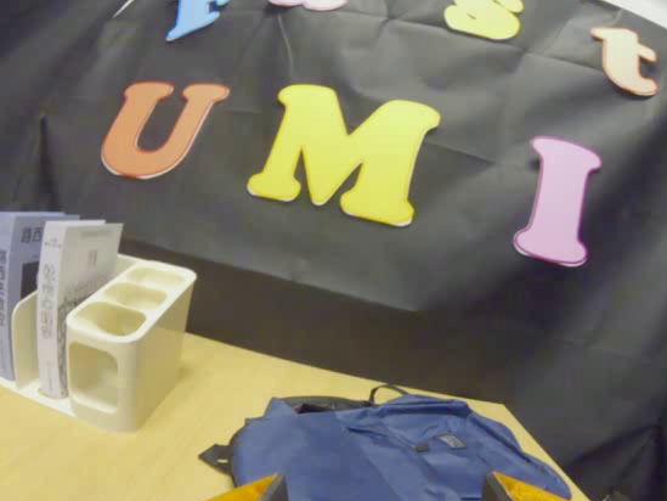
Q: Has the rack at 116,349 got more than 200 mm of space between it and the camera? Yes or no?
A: Yes.
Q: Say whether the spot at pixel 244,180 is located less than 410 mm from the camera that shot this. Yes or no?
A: No.
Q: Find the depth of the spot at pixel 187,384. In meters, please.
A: 0.571 m.
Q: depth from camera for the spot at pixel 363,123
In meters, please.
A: 0.830 m.
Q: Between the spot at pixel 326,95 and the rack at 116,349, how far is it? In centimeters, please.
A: 72.7 cm.
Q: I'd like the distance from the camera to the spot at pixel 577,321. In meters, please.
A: 0.722 m.
